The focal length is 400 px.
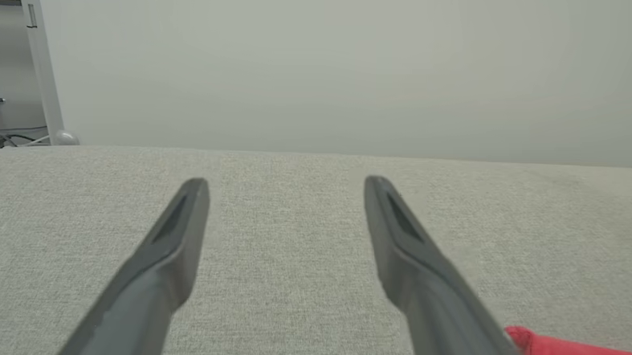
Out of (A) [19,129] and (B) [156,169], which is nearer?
(B) [156,169]

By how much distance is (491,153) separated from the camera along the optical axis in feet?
2.270

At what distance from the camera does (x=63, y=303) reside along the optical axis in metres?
0.219

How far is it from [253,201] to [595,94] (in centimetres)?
61.8

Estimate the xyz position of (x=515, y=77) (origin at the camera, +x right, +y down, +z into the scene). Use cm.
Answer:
(30.0, -15.2, 62.0)

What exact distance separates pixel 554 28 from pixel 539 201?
1.089 feet

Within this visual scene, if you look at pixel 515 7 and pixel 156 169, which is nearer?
pixel 156 169

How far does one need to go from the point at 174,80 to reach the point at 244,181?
0.836 ft

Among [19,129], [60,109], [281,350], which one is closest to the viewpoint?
[281,350]

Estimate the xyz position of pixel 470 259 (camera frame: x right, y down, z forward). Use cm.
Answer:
(11.5, 6.1, 30.9)

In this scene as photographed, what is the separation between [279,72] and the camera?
54.8 centimetres

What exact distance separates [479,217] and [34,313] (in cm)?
34.4

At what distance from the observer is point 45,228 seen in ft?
0.882

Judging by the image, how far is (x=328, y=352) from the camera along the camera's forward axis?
0.729 ft

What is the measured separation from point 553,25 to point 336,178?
0.440 meters

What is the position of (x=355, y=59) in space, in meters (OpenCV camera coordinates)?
(0.055, -0.168, 0.558)

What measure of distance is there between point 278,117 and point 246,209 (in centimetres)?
29.0

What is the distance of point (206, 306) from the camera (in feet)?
0.766

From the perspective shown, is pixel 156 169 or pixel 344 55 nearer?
pixel 156 169

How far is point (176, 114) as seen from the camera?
1.815ft

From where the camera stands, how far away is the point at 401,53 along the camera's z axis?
1.858ft

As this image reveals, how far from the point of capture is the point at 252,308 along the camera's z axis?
238 millimetres

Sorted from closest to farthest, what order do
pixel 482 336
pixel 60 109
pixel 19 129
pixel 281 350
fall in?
pixel 482 336 → pixel 281 350 → pixel 60 109 → pixel 19 129
